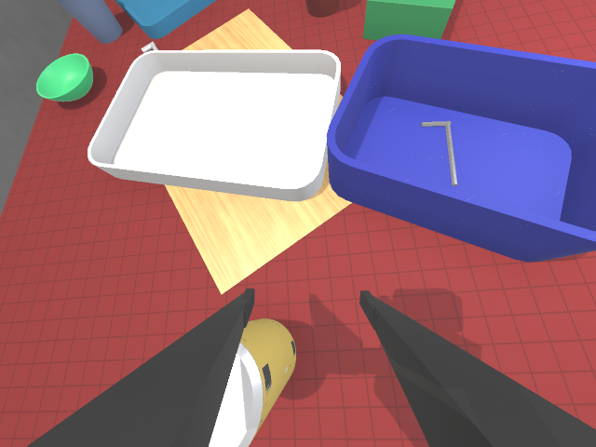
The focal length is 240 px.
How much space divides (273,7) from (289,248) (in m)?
0.42

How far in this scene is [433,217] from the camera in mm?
225

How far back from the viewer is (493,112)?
0.886 ft

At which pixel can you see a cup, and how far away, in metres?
(94, 18), 0.407 metres

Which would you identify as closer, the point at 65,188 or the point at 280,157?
the point at 280,157

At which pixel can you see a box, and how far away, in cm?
[406, 18], 30.9 cm

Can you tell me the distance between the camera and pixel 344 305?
0.798 feet

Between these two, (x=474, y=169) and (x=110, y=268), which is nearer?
(x=474, y=169)

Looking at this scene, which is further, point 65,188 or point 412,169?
point 65,188

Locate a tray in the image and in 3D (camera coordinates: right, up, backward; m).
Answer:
(223, 121), at (-0.107, 0.146, -0.338)

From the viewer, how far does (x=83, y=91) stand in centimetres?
39.1

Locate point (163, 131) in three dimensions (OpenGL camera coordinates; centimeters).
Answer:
(-19.8, 13.5, -34.9)

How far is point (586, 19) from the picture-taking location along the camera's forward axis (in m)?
0.31

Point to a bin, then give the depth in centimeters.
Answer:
(494,139), 27.0 centimeters

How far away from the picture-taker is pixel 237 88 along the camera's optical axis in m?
0.35

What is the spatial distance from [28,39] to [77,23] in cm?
19.7

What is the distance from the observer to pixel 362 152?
0.950ft

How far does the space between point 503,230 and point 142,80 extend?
511mm

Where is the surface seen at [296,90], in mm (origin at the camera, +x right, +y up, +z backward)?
(-2, 188, -336)

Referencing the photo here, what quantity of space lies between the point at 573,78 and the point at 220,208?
372mm

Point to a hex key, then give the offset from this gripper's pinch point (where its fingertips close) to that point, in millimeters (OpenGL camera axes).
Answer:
(449, 144), offset (167, 137, -120)

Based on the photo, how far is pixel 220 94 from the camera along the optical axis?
0.36m

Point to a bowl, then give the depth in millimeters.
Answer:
(66,78), 418 millimeters
